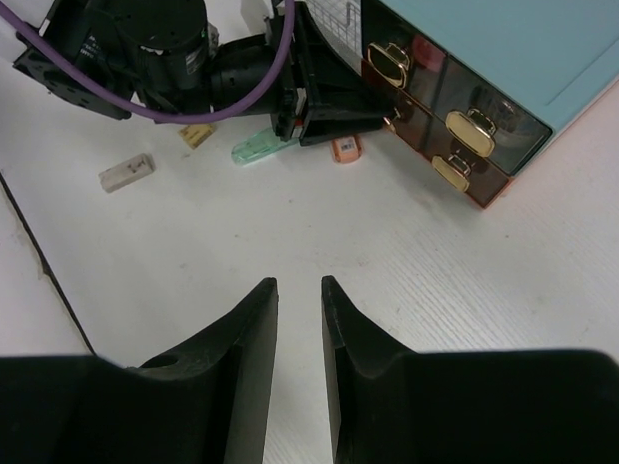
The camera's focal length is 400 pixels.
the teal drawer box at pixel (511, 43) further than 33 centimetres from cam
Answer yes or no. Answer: No
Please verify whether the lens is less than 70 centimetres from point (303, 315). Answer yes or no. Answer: Yes
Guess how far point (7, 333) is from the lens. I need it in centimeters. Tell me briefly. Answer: Somewhere near 39.5 centimetres.
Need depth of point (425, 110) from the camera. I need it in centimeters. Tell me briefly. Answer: Maybe 31.7 centimetres.
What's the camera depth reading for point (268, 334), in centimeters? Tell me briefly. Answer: The camera is 13.4 centimetres from point (268, 334).
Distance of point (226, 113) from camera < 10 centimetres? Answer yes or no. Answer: No
